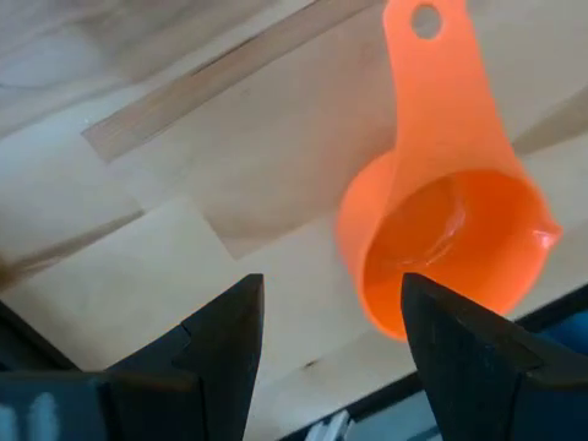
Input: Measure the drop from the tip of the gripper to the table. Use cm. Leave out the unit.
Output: 9.1
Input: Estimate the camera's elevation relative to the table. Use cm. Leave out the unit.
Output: 17.7
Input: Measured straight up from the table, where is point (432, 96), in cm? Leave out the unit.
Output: 4.8
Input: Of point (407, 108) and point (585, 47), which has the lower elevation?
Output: point (585, 47)
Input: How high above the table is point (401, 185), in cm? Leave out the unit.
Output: 5.1
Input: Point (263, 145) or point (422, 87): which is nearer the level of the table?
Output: point (263, 145)
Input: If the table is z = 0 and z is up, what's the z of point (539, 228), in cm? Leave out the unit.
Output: 5.2
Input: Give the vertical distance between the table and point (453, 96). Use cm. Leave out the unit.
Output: 4.8
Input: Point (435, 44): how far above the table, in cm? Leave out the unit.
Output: 4.4
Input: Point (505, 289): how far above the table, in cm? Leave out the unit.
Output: 5.1
